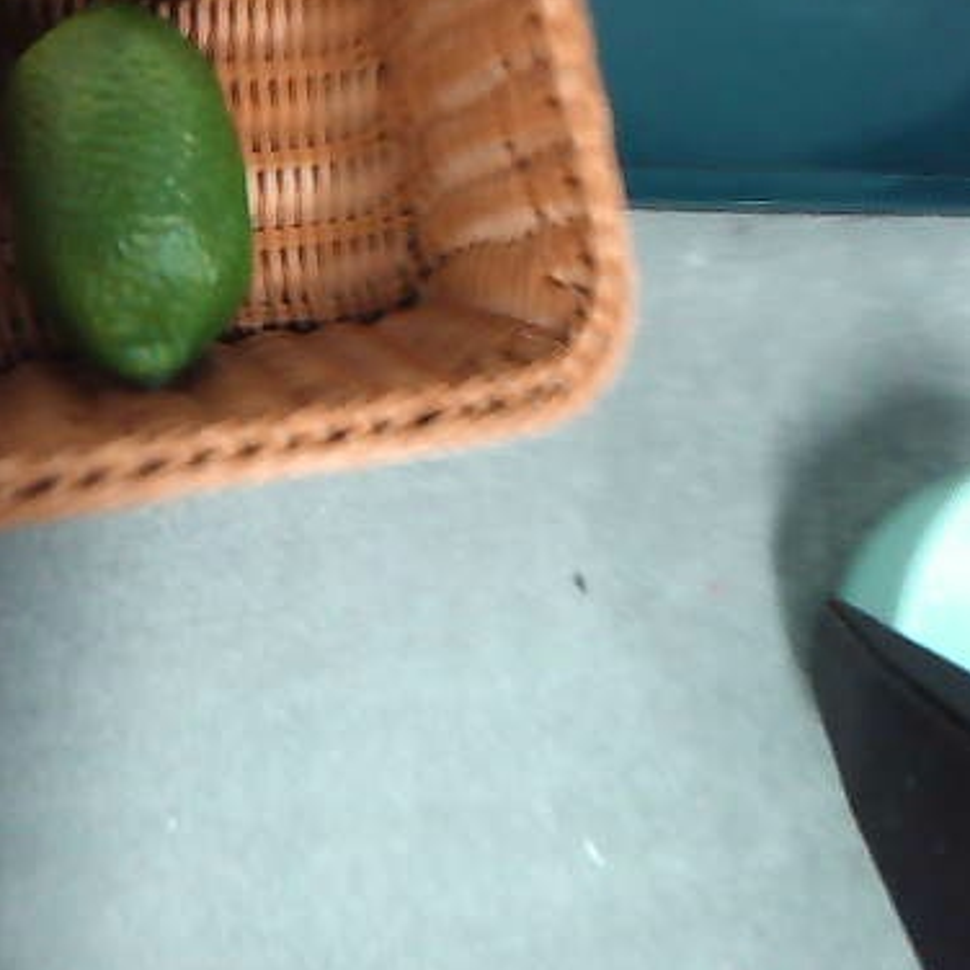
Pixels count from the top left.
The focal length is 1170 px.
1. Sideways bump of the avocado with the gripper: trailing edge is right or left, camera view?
right
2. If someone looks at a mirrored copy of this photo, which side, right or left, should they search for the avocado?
right
